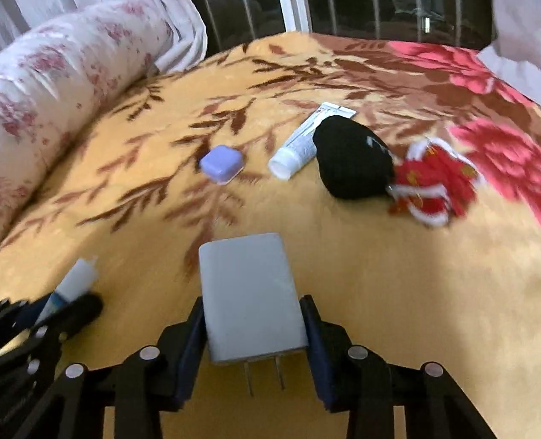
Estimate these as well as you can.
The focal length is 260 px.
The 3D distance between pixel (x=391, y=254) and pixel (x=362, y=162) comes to 62 millimeters.
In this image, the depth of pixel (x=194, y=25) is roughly 475 millimeters.
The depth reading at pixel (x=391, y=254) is 156 millimeters.
